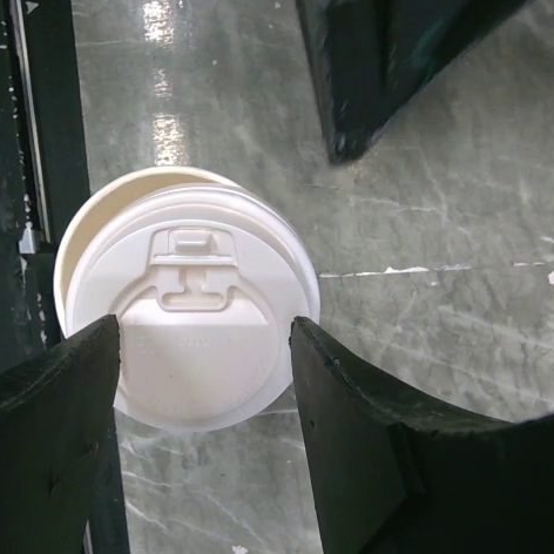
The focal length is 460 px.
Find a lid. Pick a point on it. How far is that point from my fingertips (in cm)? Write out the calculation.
Where the fingertips would meet: at (203, 326), depth ≈ 14.9 cm
Lid: at (202, 281), depth ≈ 14.9 cm
Forward = object depth - fingertip depth = 14.9 - 14.9 = 0.0 cm
Right of the fingertips ≈ 0.0 cm
Down from the fingertips ≈ -1.5 cm
Total distance = sqrt(forward^2 + right^2 + down^2) = sqrt(0.0^2 + 0.0^2 + (-1.5)^2) = 1.5 cm
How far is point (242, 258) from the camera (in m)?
0.145
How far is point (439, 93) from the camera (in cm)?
24.3
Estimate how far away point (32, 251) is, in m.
0.286
